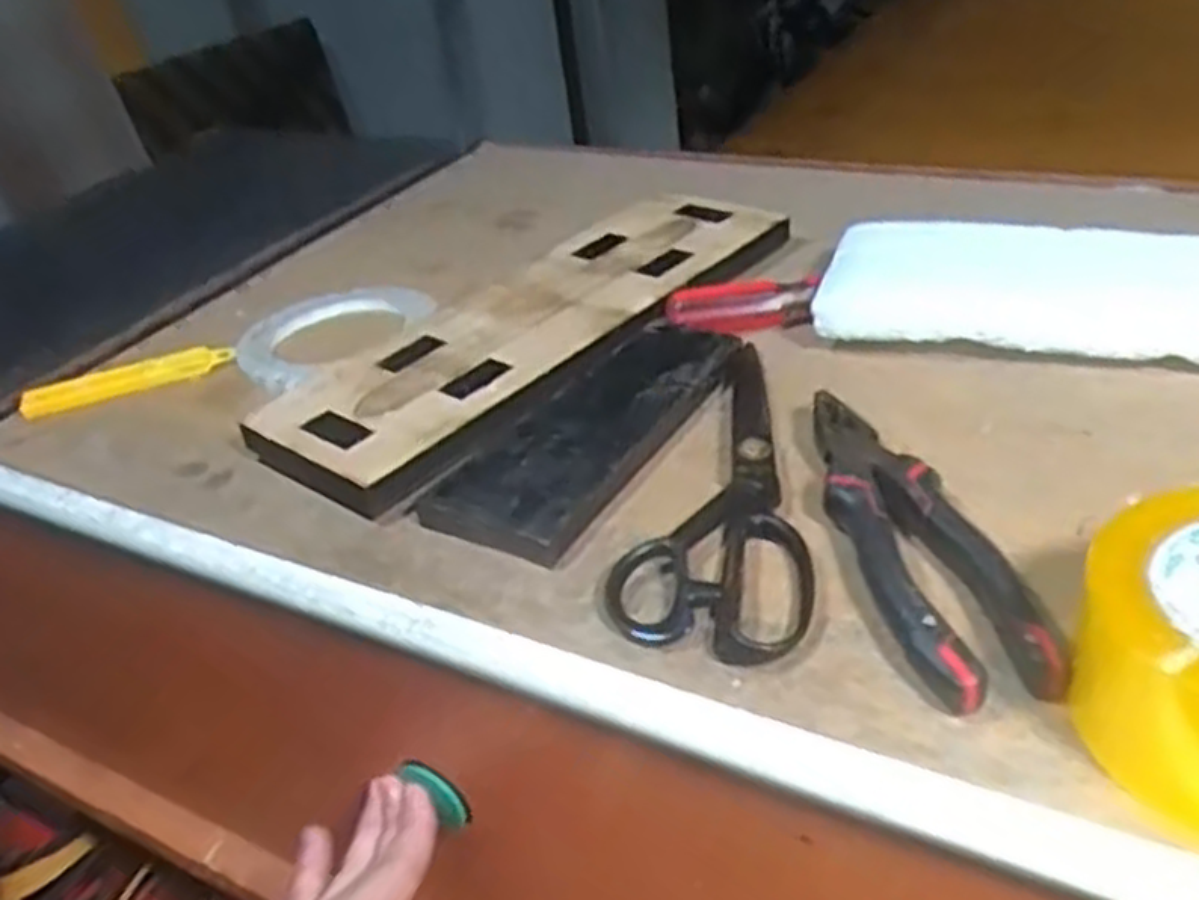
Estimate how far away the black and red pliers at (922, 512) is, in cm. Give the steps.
Edges: (820, 389), (1048, 701)
True size across the line of sight ≈ 16.1 cm
Apparent size = sqrt((1048 - 820)^2 + (701 - 389)^2) = 386 px
Focal length ≈ 1100 px
Depth = focal length * true size / apparent size = 1100 * 16.1 / 386 = 45.9 cm
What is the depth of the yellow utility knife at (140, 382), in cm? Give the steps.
Edges: (17, 409), (235, 353)
True size across the line of sight ≈ 14.0 cm
Apparent size = sqrt((235 - 17)^2 + (409 - 353)^2) = 225 px
Depth = focal length * true size / apparent size = 1100 * 14.0 / 225 = 68.4 cm
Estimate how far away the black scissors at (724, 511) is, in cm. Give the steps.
Edges: (761, 362), (614, 623)
True size across the line of sight ≈ 13.9 cm
Apparent size = sqrt((761 - 614)^2 + (623 - 362)^2) = 300 px
Depth = focal length * true size / apparent size = 1100 * 13.9 / 300 = 51.0 cm
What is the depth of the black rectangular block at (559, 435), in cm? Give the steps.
Edges: (477, 544), (719, 334)
True size across the line of sight ≈ 16.4 cm
Apparent size = sqrt((719 - 477)^2 + (544 - 334)^2) = 320 px
Depth = focal length * true size / apparent size = 1100 * 16.4 / 320 = 56.4 cm
